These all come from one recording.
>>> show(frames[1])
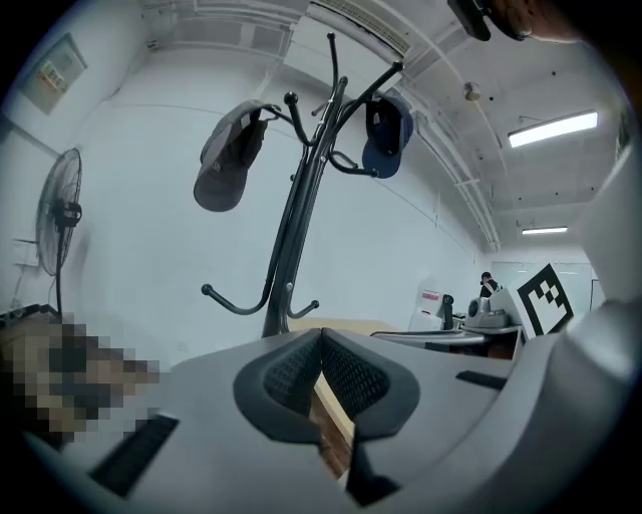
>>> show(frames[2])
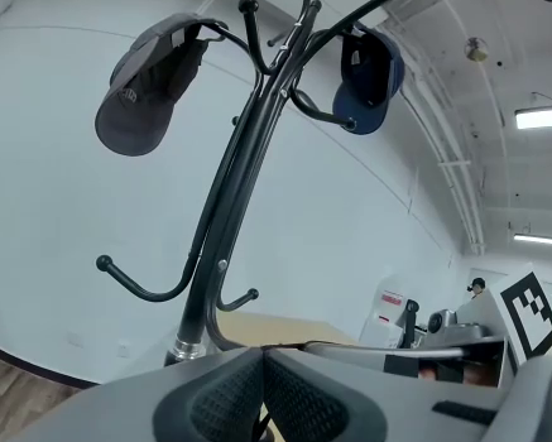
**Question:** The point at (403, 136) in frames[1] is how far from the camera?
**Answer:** roughly 29.0 centimeters

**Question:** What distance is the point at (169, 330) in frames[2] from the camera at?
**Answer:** roughly 89.6 centimeters

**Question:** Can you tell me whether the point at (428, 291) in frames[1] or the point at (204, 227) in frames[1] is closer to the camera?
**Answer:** the point at (204, 227) in frames[1]

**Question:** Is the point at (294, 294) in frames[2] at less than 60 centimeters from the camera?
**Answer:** no

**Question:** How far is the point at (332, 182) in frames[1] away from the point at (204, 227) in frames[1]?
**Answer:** roughly 105.7 centimeters

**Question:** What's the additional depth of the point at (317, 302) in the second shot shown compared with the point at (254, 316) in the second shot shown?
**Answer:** roughly 29.3 centimeters

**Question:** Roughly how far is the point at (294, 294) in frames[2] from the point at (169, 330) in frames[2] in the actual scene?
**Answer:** roughly 86.3 centimeters

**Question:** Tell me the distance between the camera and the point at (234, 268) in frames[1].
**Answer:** roughly 95.8 centimeters

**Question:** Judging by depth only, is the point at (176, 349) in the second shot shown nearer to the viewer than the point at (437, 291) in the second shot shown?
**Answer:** yes

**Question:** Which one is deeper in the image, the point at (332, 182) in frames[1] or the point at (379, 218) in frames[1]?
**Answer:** the point at (379, 218) in frames[1]

